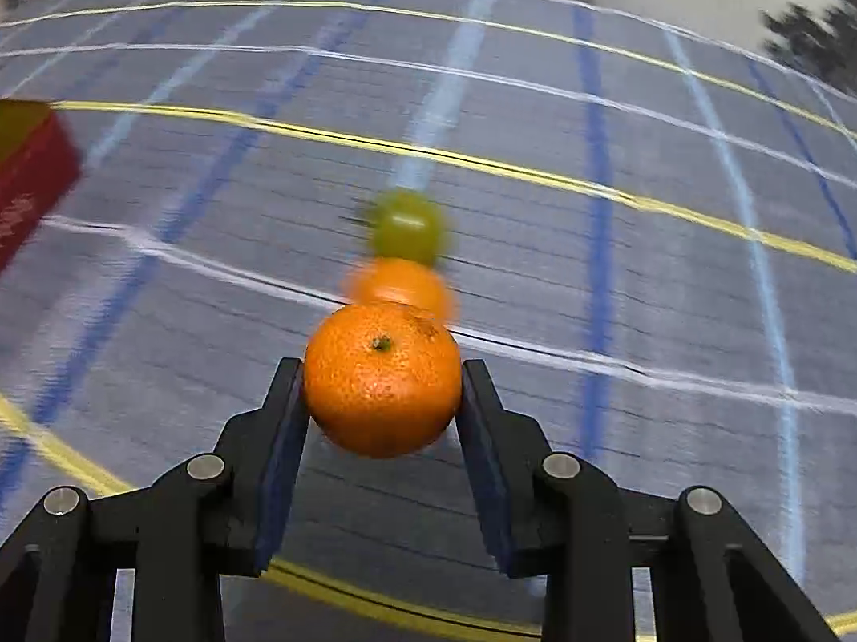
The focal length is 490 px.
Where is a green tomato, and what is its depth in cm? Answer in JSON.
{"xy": [407, 225], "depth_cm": 19.4}
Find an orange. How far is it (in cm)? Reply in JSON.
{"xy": [381, 366], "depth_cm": 10.1}
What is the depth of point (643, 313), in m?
0.197
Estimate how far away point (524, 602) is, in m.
0.123
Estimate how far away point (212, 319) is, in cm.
20.1
